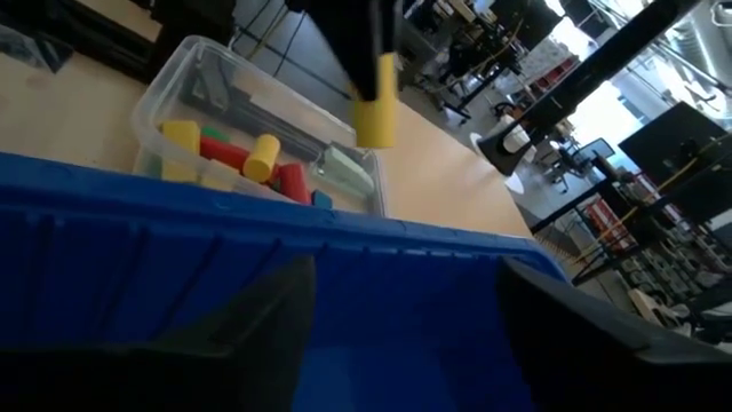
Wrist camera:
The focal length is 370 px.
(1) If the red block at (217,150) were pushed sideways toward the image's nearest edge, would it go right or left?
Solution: left
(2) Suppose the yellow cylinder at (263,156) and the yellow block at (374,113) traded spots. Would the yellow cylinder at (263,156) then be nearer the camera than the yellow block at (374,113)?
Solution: yes
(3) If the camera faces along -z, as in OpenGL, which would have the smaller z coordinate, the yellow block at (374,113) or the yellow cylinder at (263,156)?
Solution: the yellow cylinder
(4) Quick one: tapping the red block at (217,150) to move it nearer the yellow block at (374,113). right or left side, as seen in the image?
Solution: left
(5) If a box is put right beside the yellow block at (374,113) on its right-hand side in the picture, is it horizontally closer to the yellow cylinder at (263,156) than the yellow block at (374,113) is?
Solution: no
